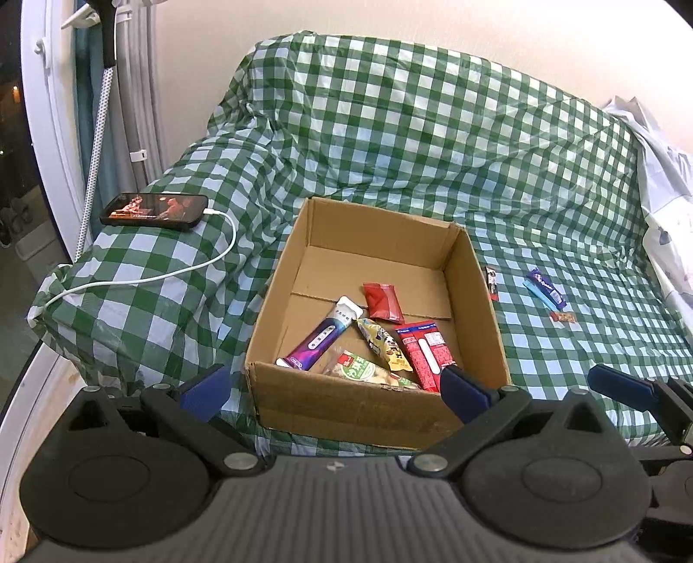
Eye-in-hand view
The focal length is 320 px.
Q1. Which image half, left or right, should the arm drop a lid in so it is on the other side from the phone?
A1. Right

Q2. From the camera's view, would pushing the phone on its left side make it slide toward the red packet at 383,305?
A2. Yes

